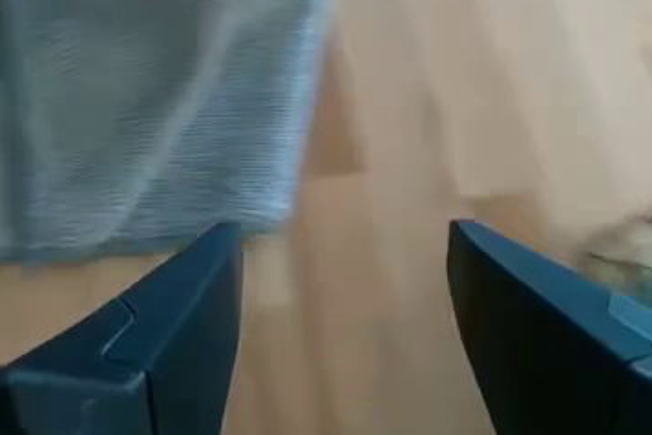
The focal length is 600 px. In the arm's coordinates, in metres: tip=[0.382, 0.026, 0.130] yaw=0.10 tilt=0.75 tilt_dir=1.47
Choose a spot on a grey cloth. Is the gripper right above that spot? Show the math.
Grey cloth: at (132, 70)
Going straight down, the gripper lands at: (253, 317)
Error right in the image ~ -0.055 m
Error up in the image ~ 0.098 m
Image right, in the arm's axes = (cos(yaw), sin(yaw)) = (cos(0.10), sin(0.10)) = (0.995, 0.100)
Image up, in the arm's axes = (-sin(yaw), cos(yaw)) = (-0.100, 0.995)
Move = error right * image right + error up * image up = -0.055 * (0.995, 0.100) + 0.098 * (-0.100, 0.995) = (-0.065, 0.092) m
New position = tip + move = (0.382, 0.026) + (-0.065, 0.092) = (0.317, 0.118) m
Length of the move = sqrt((-0.065)**2 + 0.092**2) = 0.113 m
Lined up (within 0.02 m)? 0.113 >= 0.02, so no
